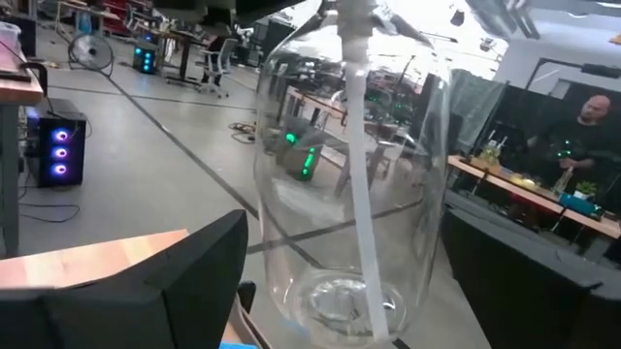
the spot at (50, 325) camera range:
33 mm.
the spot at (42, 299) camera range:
33 mm.
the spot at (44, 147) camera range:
2073 mm.
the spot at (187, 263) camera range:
65 mm.
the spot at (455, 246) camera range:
89 mm.
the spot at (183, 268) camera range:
63 mm.
